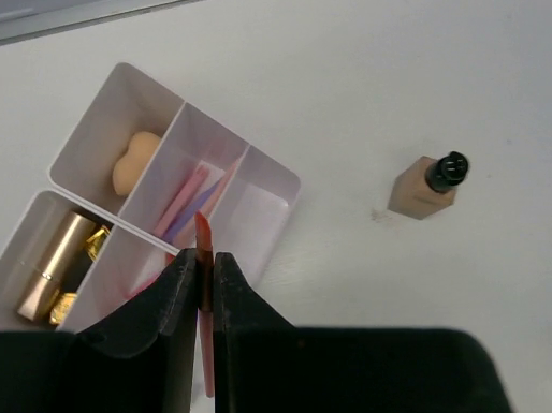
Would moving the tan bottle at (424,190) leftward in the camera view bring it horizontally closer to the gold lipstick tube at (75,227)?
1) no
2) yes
2
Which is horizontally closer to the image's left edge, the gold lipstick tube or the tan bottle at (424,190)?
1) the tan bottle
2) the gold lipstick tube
2
